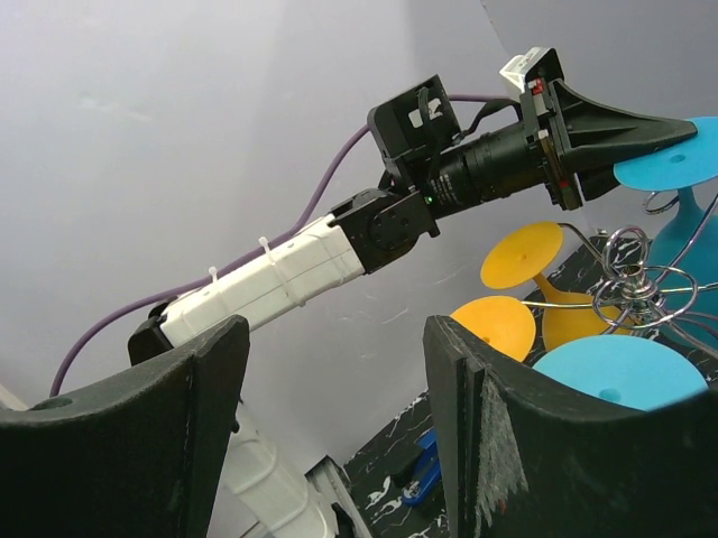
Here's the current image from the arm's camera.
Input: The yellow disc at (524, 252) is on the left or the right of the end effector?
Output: right
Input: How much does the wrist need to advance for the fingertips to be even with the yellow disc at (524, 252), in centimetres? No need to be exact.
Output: 16
